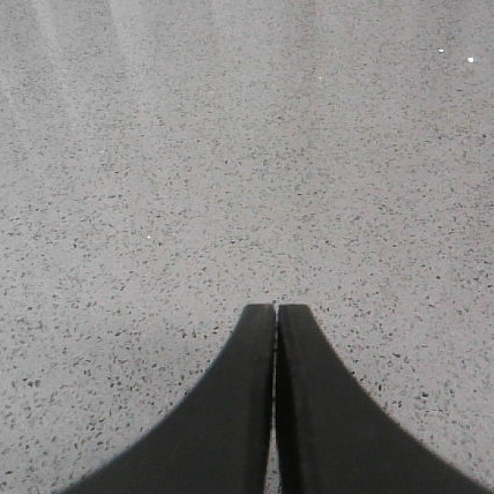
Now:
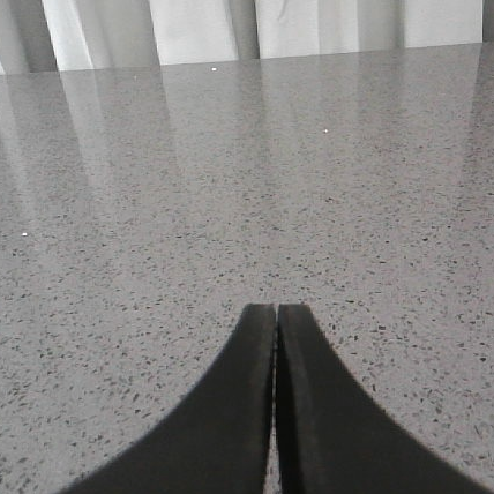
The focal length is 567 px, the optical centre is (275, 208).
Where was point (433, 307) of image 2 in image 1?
[470, 370]
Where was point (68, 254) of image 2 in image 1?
[124, 248]
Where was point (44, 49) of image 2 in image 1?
out of view
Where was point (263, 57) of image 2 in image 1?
out of view
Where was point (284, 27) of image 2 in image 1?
out of view
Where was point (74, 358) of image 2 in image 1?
[137, 386]
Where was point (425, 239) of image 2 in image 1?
[472, 275]
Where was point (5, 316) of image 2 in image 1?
[70, 324]
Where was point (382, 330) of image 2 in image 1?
[420, 392]
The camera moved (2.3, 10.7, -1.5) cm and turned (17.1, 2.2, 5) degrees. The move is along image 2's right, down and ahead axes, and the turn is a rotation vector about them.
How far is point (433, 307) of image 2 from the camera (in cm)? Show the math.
In image 1: (470, 370)
Lens distortion: small
Without the rotation = (470, 370) rotated by (-17.1, -2.2, -5) degrees = (494, 552)
Disparity in y = 552 − 307 = 245 px
Pixels from centre = 552 − 208 = 344 px
Depth = (focal length × move down − pixels from centre × move ahead) / disparity = (567 × 10.7 − 344 × (-1.5)) / 245 = (6066.9 − (-516)) / 245 = 6582.9 / 245 = 26.9 cm
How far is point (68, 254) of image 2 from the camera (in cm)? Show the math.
In image 1: (124, 248)
Lens distortion: small
Without the rotation = (124, 248) rotated by (-17.1, -2.2, -5) degrees = (100, 444)
Disparity in y = 444 − 254 = 190 px
Pixels from centre = 444 − 208 = 236 px
Depth = (focal length × move down − pixels from centre × move ahead) / disparity = (567 × 10.7 − 236 × (-1.5)) / 190 = (6066.9 − (-354)) / 190 = 6420.9 / 190 = 33.8 cm
